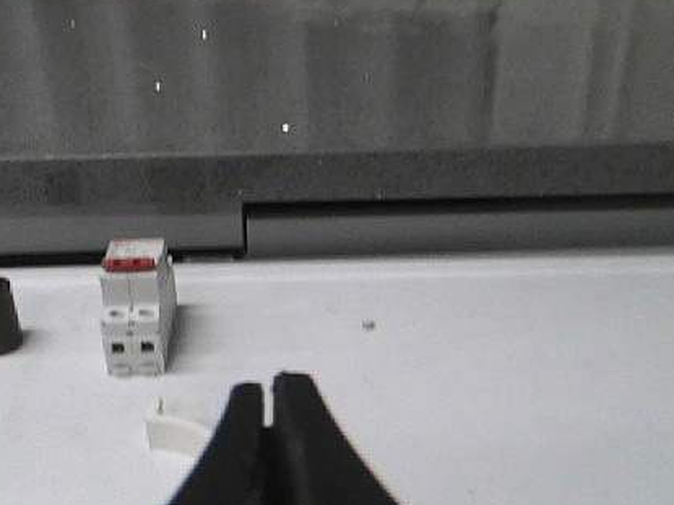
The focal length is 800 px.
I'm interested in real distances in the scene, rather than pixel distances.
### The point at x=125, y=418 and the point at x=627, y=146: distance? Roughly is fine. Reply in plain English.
The distance is about 38 centimeters.

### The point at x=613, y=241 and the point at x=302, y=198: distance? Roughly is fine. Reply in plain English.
The distance is about 24 centimeters.

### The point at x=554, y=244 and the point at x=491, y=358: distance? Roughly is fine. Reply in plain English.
The distance is about 15 centimeters.

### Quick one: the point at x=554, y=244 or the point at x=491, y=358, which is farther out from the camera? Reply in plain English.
The more distant is the point at x=554, y=244.

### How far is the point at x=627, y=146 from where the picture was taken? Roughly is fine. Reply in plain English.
Around 57 centimeters.

